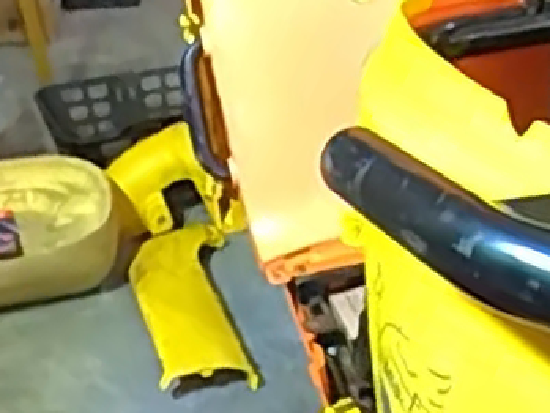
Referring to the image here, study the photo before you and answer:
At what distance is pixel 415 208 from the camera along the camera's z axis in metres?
0.22

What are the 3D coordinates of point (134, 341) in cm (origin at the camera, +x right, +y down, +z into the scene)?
(-16.5, 15.8, 122.1)

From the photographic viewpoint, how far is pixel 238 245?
1.43 metres

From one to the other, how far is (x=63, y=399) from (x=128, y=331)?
135 millimetres

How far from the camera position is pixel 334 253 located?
911 mm

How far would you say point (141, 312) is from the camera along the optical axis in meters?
1.24

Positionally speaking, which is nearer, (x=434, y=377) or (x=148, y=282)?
(x=434, y=377)

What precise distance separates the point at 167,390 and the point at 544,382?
92.9cm

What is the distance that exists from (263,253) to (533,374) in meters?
0.71

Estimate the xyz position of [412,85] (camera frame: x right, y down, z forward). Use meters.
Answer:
(0.044, -0.038, 0.329)

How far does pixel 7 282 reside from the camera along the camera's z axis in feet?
4.00

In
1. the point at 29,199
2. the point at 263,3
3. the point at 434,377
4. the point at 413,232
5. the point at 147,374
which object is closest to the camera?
the point at 413,232

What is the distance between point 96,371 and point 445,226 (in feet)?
3.29

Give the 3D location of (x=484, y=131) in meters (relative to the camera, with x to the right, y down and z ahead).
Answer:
(0.058, -0.021, 0.285)

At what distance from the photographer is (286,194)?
936mm

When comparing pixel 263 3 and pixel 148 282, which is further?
pixel 148 282

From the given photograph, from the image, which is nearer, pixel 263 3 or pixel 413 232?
pixel 413 232

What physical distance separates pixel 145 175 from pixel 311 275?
54.4 cm

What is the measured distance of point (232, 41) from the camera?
93.3 centimetres

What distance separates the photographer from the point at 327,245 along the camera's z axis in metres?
0.92

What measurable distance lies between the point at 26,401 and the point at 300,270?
38.7 centimetres

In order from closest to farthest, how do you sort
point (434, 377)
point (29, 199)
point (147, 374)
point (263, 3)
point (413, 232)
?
1. point (413, 232)
2. point (434, 377)
3. point (263, 3)
4. point (147, 374)
5. point (29, 199)

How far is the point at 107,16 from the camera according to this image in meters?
2.35
